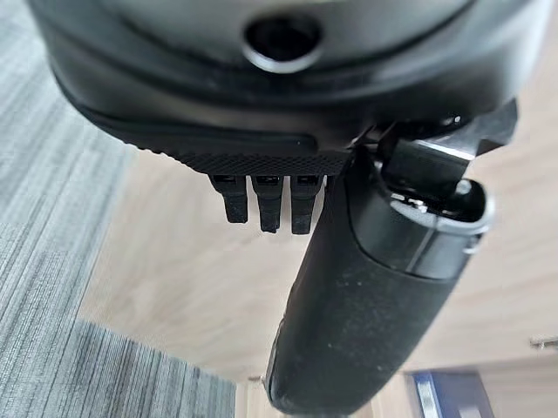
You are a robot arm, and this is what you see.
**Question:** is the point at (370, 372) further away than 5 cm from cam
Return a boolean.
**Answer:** true

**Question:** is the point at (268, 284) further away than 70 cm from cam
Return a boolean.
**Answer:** false

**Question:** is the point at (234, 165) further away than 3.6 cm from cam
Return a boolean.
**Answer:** true

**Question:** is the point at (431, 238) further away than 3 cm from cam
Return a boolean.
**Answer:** true

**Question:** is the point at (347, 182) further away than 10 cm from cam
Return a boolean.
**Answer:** false

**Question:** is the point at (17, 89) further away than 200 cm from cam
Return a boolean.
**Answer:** false

